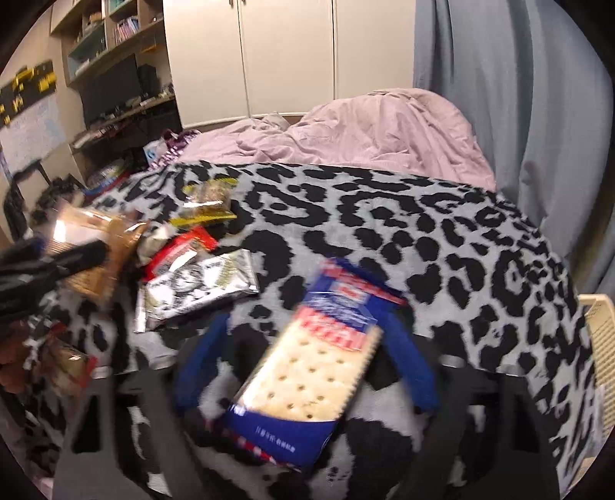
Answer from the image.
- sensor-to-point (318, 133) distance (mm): 700
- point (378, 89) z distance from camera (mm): 909
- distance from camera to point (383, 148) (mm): 581
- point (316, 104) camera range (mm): 1017
